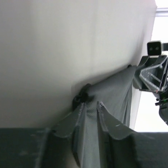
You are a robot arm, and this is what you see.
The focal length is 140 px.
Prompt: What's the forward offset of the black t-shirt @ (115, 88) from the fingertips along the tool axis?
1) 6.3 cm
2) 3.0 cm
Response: 1) 6.3 cm

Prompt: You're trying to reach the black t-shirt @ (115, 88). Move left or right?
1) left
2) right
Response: 2) right

